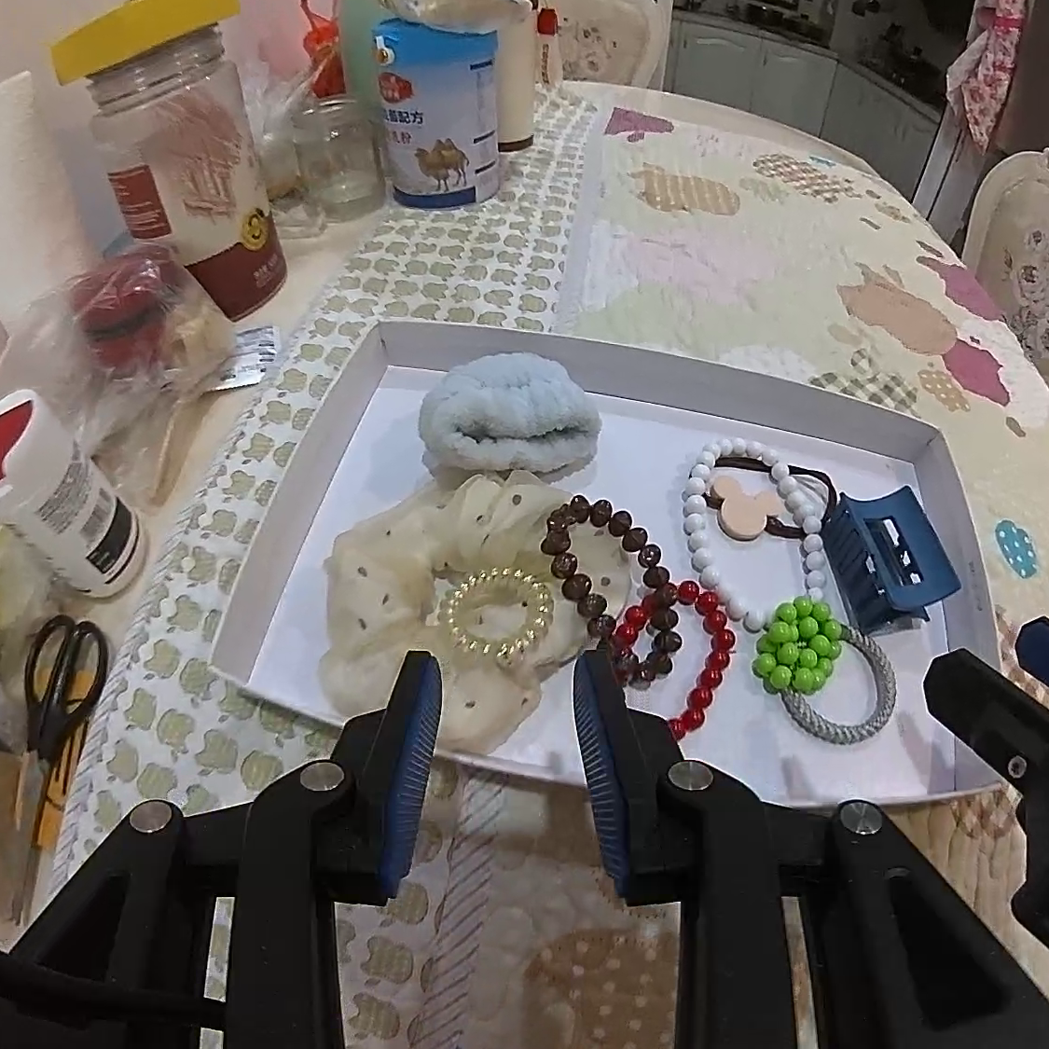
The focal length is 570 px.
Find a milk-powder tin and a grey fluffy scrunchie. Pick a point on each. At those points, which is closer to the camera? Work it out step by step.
Milk-powder tin: pixel (439, 98), depth ≈ 35.5 cm
Grey fluffy scrunchie: pixel (506, 409), depth ≈ 24.8 cm
Depths: 24.8 < 35.5
Closer: grey fluffy scrunchie
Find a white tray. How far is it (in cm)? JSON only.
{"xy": [356, 464], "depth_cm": 28.6}
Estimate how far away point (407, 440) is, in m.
0.29
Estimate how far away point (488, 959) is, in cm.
16.7
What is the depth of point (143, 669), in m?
0.22
